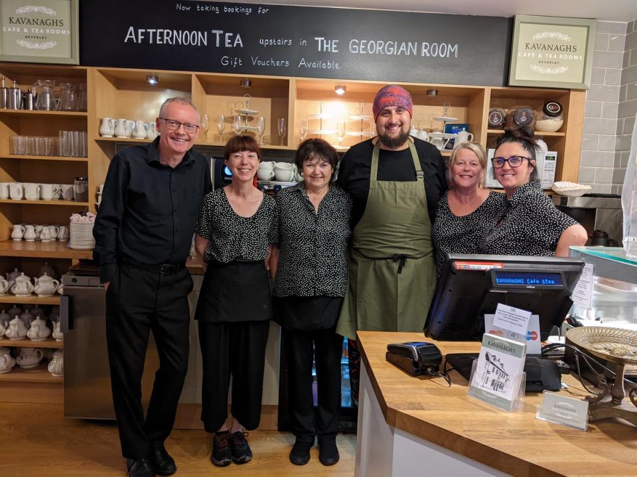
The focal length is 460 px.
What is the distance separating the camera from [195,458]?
2510mm

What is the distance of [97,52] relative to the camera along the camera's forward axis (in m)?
3.29

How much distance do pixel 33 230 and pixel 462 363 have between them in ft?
11.0

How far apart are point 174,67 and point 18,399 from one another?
253cm

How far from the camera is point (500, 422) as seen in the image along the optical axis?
1097 millimetres

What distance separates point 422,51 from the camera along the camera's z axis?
11.0 ft

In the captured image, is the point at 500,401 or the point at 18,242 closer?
the point at 500,401

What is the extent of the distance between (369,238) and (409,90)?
166 centimetres

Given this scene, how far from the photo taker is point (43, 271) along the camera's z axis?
338cm

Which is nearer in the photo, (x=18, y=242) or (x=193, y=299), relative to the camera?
(x=193, y=299)

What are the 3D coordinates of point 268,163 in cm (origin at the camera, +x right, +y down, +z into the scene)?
(-36, -53, 329)

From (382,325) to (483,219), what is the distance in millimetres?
710

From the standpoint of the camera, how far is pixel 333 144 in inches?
140

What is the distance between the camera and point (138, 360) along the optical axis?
2.26 m

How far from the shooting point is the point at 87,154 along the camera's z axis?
332 cm

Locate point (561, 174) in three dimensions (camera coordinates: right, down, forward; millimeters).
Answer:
(1831, -482, 3477)

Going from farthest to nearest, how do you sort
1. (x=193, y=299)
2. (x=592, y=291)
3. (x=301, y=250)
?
1. (x=193, y=299)
2. (x=301, y=250)
3. (x=592, y=291)

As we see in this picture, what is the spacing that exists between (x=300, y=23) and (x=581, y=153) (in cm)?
239

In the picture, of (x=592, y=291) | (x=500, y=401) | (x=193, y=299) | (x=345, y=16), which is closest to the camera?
(x=500, y=401)

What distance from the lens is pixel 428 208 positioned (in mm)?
2342

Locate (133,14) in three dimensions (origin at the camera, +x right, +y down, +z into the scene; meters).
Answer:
(-1.32, -1.59, 3.28)

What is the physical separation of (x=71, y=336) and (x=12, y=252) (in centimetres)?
83
